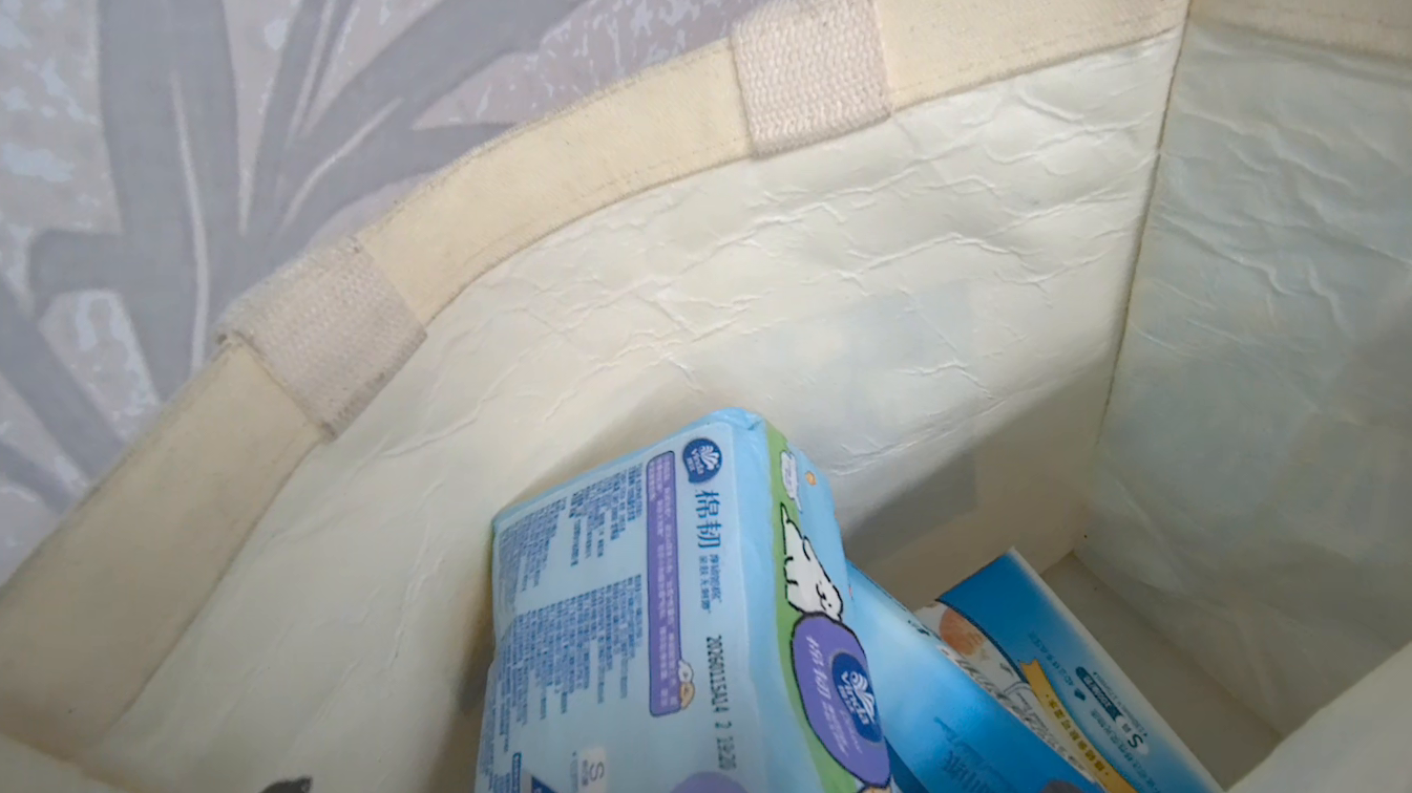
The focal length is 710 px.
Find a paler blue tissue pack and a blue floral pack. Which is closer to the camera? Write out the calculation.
Paler blue tissue pack: pixel (656, 700), depth ~ 16.2 cm
Blue floral pack: pixel (1051, 700), depth ~ 26.2 cm
Depths: 16.2 < 26.2
Closer to the camera: paler blue tissue pack
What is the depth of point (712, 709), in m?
0.155
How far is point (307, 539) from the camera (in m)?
0.160
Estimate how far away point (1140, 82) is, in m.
0.194
